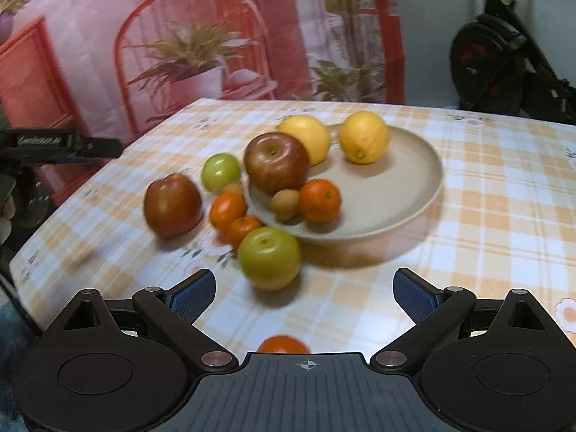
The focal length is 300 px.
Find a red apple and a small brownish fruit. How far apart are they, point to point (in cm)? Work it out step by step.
Red apple: at (276, 160), depth ≈ 26.6 cm
Small brownish fruit: at (284, 203), depth ≈ 26.2 cm
Gap across the image ≈ 3.9 cm
Depth gap = 26.6 - 26.2 = 0.4 cm
Distance = √(gap across the image² + depth gap²) = √(3.9² + 0.4²) = 3.9 cm
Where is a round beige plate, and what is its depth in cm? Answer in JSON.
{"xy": [397, 178], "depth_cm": 29.0}
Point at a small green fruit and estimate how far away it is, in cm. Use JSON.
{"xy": [220, 173], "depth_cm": 31.1}
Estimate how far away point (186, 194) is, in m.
0.274
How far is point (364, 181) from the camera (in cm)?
29.9
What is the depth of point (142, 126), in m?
0.684
